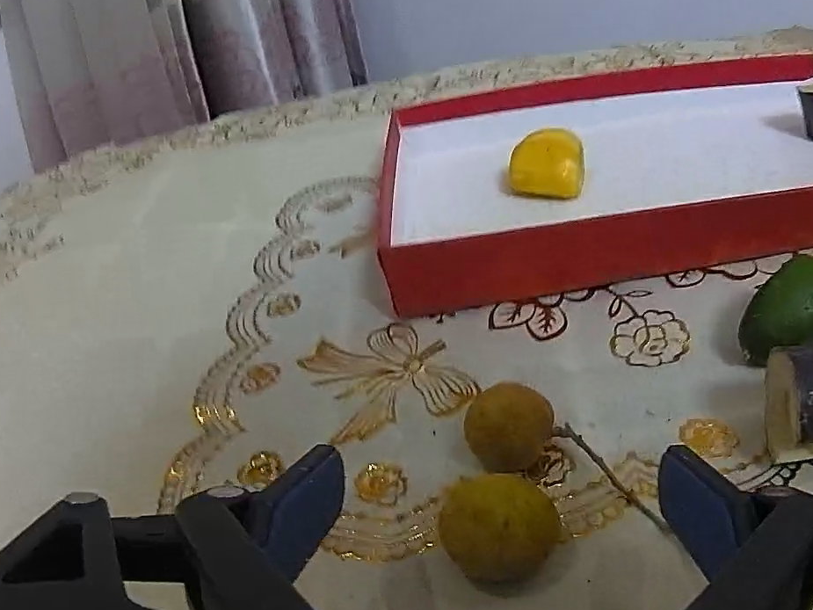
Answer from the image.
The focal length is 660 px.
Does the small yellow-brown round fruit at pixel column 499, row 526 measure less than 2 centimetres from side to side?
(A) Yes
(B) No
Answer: B
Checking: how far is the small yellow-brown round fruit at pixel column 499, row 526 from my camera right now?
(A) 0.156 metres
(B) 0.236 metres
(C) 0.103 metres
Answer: A
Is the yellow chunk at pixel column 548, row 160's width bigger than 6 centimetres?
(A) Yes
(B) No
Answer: B
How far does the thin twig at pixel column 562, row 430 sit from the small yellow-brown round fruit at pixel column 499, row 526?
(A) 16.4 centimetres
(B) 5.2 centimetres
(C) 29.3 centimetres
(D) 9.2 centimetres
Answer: B
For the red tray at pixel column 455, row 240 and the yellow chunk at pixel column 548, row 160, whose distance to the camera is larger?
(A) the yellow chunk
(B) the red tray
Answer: A
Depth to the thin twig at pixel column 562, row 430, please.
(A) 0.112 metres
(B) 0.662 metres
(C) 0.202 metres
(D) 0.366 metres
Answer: C
